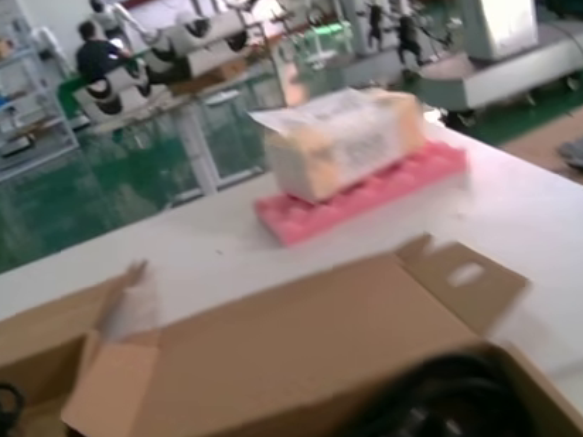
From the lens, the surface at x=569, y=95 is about 258 centimetres away.
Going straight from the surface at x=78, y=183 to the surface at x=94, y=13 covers 233 centimetres.
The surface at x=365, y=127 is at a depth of 61 centimetres.
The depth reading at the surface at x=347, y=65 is 328 centimetres.
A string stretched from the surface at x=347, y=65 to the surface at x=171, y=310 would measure 291 centimetres.
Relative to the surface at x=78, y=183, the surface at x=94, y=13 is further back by 134 centimetres.
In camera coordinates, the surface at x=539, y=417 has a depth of 28 centimetres.
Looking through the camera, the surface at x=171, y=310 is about 56 centimetres away.
